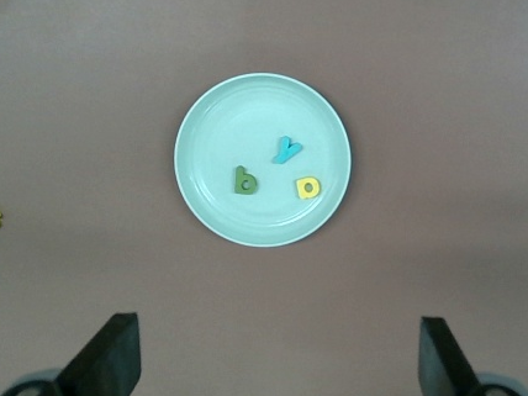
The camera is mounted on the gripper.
the blue plate width - 0.20 m
camera range to the blue plate - 0.55 m
